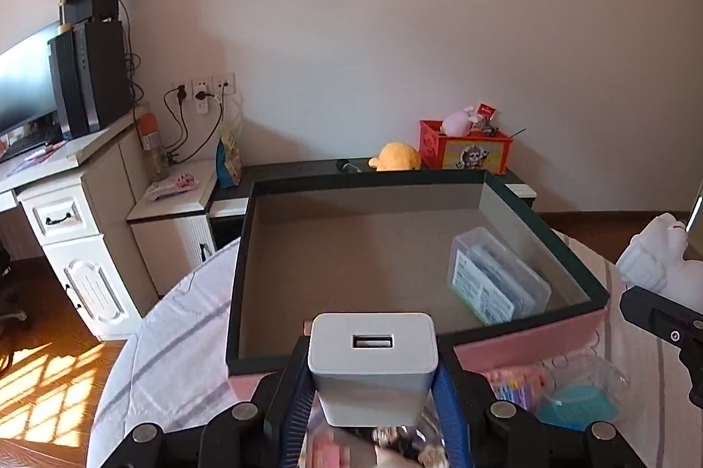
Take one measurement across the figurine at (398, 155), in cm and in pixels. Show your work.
Physical size: about 14.2 cm
Opposite edges: (377, 156), (418, 155)
Apparent size = sqrt((418 - 377)^2 + (156 - 155)^2) = 41 px
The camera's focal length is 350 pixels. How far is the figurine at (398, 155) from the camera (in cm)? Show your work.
Distance from the camera = focal length * physical size / apparent size = 350 * 14.2 / 41 = 121.2 cm
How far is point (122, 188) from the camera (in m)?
0.893
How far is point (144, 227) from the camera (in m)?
0.955
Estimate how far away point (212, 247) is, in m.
1.056
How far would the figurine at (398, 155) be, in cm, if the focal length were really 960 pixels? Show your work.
Distance from the camera = focal length * physical size / apparent size = 960 * 14.2 / 41 = 332.5 cm
